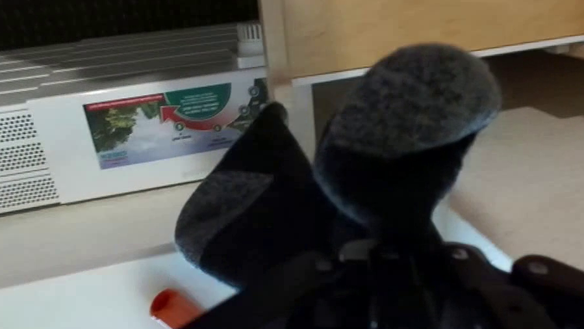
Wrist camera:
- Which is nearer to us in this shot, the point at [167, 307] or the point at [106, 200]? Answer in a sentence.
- Measured from the camera, the closer of the point at [167, 307] and the point at [106, 200] is the point at [167, 307].
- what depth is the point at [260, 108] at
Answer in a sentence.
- The image puts the point at [260, 108] at a depth of 561 millimetres.
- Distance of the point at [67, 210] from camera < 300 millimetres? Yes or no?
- no
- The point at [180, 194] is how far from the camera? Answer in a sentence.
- Measured from the camera, the point at [180, 194] is 558 millimetres away.
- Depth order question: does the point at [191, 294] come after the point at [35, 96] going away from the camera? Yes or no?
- no
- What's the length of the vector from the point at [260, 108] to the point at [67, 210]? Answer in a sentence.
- In the real scene, the point at [260, 108] and the point at [67, 210] are separated by 246 millimetres, point to point.
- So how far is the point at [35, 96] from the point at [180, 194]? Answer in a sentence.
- From the point at [35, 96] to the point at [180, 194] it is 182 millimetres.
